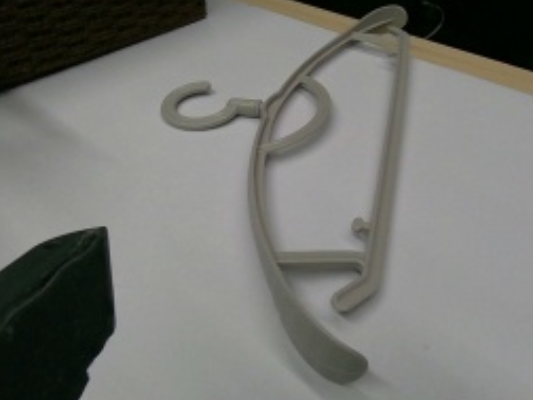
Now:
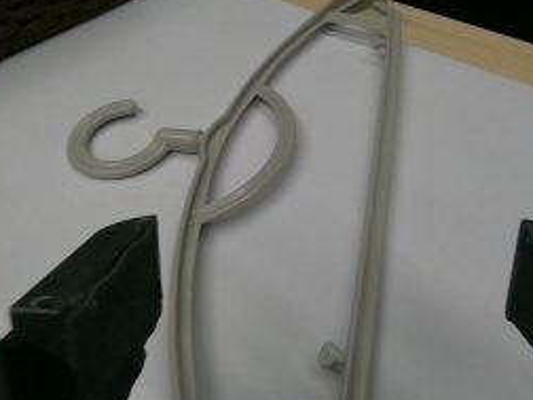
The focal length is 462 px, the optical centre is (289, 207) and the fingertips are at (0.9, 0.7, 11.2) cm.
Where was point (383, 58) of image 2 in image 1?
[395, 65]
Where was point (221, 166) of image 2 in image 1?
[276, 123]
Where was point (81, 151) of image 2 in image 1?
[171, 111]
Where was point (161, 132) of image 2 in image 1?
[232, 100]
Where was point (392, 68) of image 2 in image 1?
[401, 71]
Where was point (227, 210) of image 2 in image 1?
[283, 146]
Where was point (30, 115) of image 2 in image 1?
[129, 89]
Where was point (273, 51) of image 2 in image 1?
[313, 54]
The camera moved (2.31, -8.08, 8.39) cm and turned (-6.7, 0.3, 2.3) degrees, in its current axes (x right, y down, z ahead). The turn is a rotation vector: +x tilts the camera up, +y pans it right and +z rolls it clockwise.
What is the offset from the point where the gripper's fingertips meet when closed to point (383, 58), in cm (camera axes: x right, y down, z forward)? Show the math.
In image 1: (395, 65)
Lens distortion: small
With the camera's turn undone = (395, 65) rotated by (6.7, -0.3, -2.3) degrees = (390, -1)
Shift in y = -1 − 58 = -59 px
Pixels from centre = -1 − 207 = -208 px
Depth = (focal length × move down − pixels from centre × move ahead) ÷ shift = (462 × (-8.08) − (-208) × 8.39) ÷ (-59) = (-3732.96 − (-1745.12)) ÷ (-59) = -1987.84 ÷ (-59) = 33.7 cm
Right of the camera = (x − centre x) × depth ÷ focal length = (383 − 289) × 33.7 ÷ 462 = 6.9 cm
Down from the camera = (y − centre y) × depth ÷ focal length = (58 − 207) × 33.7 ÷ 462 = -10.9 cm
From the fingertips = (right, down, depth) − fingertips = (6.9, -10.9, 33.7) − (0.9, 0.7, 11.2) = (6.0, -11.6, 22.5) cm
Between the fingers? no
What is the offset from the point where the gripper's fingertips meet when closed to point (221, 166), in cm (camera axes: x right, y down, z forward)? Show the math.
In image 1: (276, 123)
Lens distortion: small
With the camera's turn undone = (276, 123) rotated by (6.7, -0.3, -2.3) degrees = (269, 66)
Shift in y = 66 − 166 = -100 px
Pixels from centre = 66 − 207 = -141 px
Depth = (focal length × move down − pixels from centre × move ahead) ÷ shift = (462 × (-8.08) − (-141) × 8.39) ÷ (-100) = (-3732.96 − (-1182.99)) ÷ (-100) = -2549.97 ÷ (-100) = 25.5 cm
Right of the camera = (x − centre x) × depth ÷ focal length = (221 − 289) × 25.5 ÷ 462 = -3.8 cm
Down from the camera = (y − centre y) × depth ÷ focal length = (166 − 207) × 25.5 ÷ 462 = -2.3 cm
From the fingertips = (right, down, depth) − fingertips = (-3.8, -2.3, 25.5) − (0.9, 0.7, 11.2) = (-4.7, -3.0, 14.3) cm
Between the fingers? no
